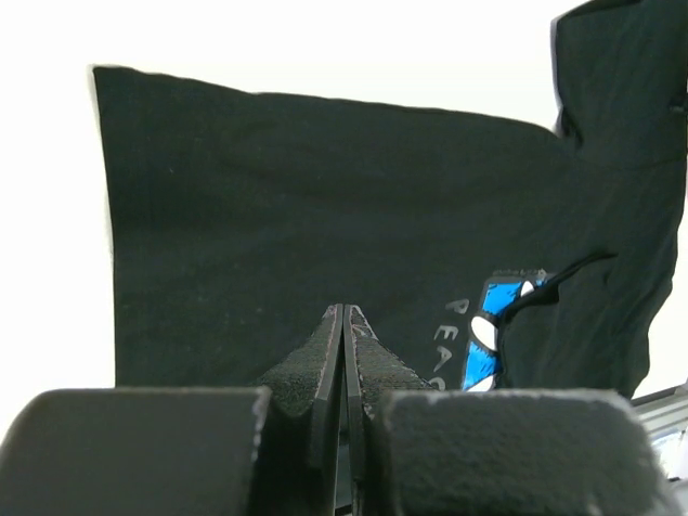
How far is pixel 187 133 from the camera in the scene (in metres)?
0.273

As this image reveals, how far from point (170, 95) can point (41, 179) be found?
90mm

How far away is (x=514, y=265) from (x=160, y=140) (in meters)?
0.345

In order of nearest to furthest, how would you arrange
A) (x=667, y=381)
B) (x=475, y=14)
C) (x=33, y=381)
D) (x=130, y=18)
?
(x=130, y=18), (x=33, y=381), (x=475, y=14), (x=667, y=381)

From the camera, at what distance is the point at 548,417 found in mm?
32

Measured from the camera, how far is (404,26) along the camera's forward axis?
30.9cm

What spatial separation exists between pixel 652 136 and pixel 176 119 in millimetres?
485

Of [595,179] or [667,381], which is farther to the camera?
[667,381]

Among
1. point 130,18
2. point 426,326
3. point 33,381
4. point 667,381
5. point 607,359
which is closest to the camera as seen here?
point 130,18

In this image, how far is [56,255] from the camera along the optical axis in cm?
26.5

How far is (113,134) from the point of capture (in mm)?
257

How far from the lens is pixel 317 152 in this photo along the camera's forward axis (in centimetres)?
31.2

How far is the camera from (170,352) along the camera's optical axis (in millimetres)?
316

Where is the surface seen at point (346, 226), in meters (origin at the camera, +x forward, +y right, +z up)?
(0.344, 0.002, 0.026)

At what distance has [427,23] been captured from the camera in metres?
0.316

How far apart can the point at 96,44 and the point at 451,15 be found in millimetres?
243

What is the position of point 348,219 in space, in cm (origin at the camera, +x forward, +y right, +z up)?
(34.2, 0.4, 3.1)

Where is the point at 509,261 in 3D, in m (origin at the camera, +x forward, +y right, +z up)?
(0.432, 0.169, -0.004)

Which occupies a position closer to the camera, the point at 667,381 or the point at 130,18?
the point at 130,18

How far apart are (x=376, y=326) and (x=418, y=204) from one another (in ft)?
0.383

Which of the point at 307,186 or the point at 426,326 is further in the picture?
the point at 426,326

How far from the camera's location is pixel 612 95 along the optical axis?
1.355ft

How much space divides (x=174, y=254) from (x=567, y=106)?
368 mm
